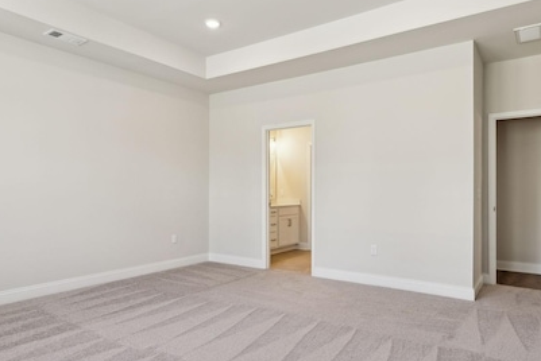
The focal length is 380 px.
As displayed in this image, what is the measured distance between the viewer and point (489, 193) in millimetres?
4675

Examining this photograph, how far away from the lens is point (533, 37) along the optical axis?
3891 mm

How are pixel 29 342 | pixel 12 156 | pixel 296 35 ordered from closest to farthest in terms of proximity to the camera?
pixel 29 342 < pixel 12 156 < pixel 296 35

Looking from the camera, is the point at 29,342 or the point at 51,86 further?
the point at 51,86

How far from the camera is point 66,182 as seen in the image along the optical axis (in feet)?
13.7

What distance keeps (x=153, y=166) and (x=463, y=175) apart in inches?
149

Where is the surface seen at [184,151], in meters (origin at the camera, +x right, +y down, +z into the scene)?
(-1.28, -0.42, 5.61)

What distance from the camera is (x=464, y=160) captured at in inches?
156

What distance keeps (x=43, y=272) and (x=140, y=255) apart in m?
1.21

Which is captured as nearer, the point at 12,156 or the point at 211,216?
the point at 12,156

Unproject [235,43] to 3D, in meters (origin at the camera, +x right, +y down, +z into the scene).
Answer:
(-0.44, -1.67, 4.76)

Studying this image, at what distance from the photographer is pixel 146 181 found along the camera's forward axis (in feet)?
16.5

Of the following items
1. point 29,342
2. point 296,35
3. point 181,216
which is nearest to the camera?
point 29,342

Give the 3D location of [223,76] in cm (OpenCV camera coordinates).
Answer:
(-63, -137, 510)

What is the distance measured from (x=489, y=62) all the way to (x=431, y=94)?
1.12m

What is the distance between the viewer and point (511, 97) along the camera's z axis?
15.0ft

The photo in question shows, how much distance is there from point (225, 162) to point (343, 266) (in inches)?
95.0

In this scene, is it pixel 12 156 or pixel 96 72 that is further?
pixel 96 72

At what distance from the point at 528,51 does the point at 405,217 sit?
2.26m

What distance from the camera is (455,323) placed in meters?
3.17

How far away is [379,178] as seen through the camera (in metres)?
4.51

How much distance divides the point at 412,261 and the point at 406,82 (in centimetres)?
202

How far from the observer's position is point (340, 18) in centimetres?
410
